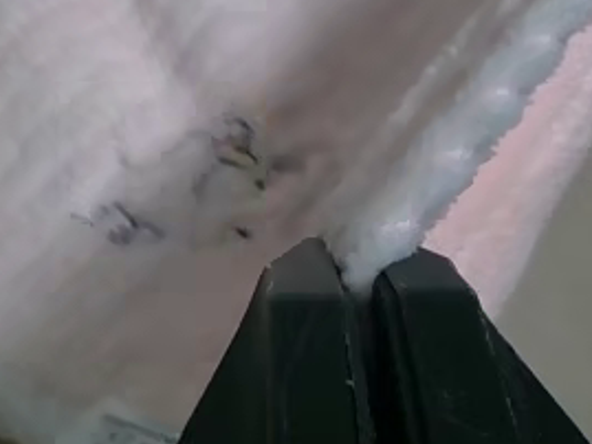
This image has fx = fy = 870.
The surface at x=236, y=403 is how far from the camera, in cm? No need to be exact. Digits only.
7
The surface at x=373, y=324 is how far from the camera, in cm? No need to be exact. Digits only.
8
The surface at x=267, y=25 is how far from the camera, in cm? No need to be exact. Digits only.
22
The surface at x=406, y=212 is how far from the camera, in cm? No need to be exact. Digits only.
9
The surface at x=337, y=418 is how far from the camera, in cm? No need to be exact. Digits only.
7
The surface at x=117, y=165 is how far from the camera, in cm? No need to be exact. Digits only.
19
